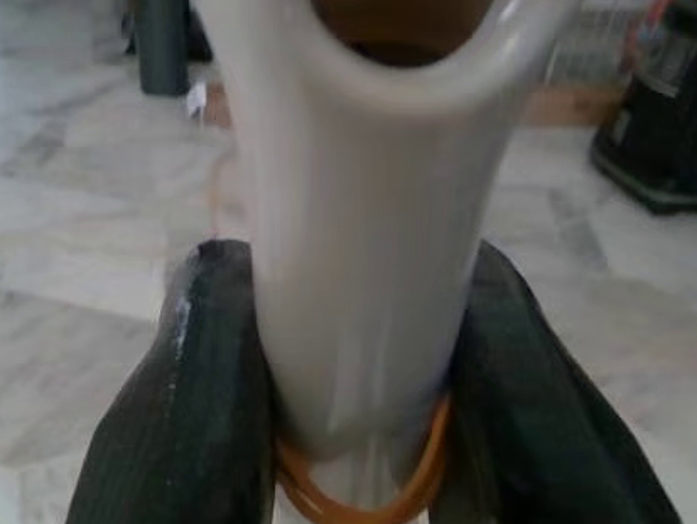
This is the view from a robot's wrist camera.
What's the z-distance of the spot at column 59, row 394 from the camera?
[1] 49.8 centimetres
[2] 96.9 centimetres
2
What's the z-distance of the spot at column 12, row 269 from the camera?
[1] 115.6 centimetres
[2] 55.4 centimetres
[3] 12.8 centimetres
[4] 26.6 centimetres
1
What's the z-distance of the spot at column 448, row 311 from the camera?
[1] 6.6 centimetres
[2] 3.7 centimetres
[3] 11.7 centimetres
[4] 20.8 centimetres
1
What's the z-distance of the spot at column 68, row 338 from the camera?
[1] 50.1 centimetres
[2] 105.1 centimetres
2
What's the z-distance of the spot at column 329, row 421 from the camera?
[1] 7.1 centimetres
[2] 2.2 centimetres
[3] 12.6 centimetres
[4] 4.0 centimetres
1
